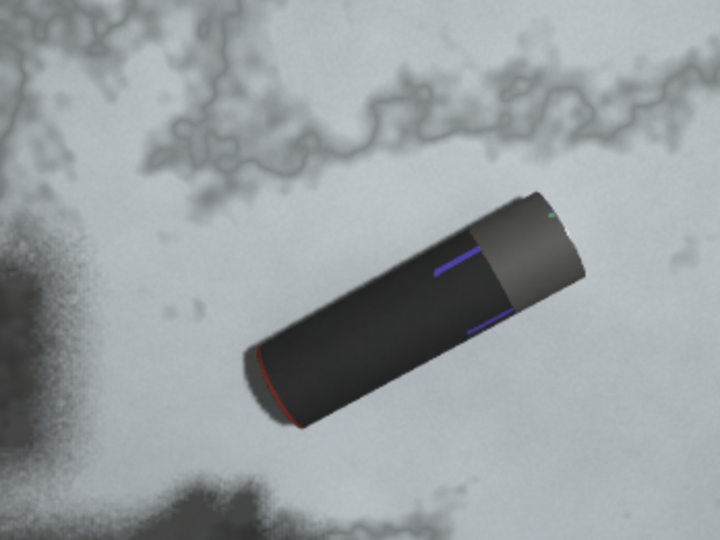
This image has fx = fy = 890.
<question>distance camera the surface at 42,294
Tell me briefly.</question>
<answer>The surface at 42,294 sits 20.4 cm from the camera.</answer>
<question>Estimate the camera's range to the surface at 661,30. Tell me briefly.</question>
<answer>Looking through the camera, the surface at 661,30 is about 19.3 cm away.</answer>
<question>Can you tell if the battery at 421,311 is more than 10 cm away from the camera? (Y/N)</question>
<answer>Y</answer>
<question>Find the distance between the surface at 652,483 and the camera. Tell me briefly.</question>
<answer>The camera sees the surface at 652,483 at a depth of 21.3 cm.</answer>
<question>what is distance of the surface at 5,81 to the camera
Tell me briefly.</question>
<answer>From where the picture was taken, the surface at 5,81 is about 19.5 cm away.</answer>
<question>Estimate the real-world distance between the surface at 623,377 and the surface at 619,160. Tell me briefly.</question>
<answer>The estimated distance from the surface at 619,160 to the surface at 623,377 is 5.0 cm.</answer>
<question>How far from the surface at 437,288 is the battery at 421,311? Tell me briefly.</question>
<answer>Between the battery at 421,311 and the surface at 437,288, the distance is 0.6 cm.</answer>
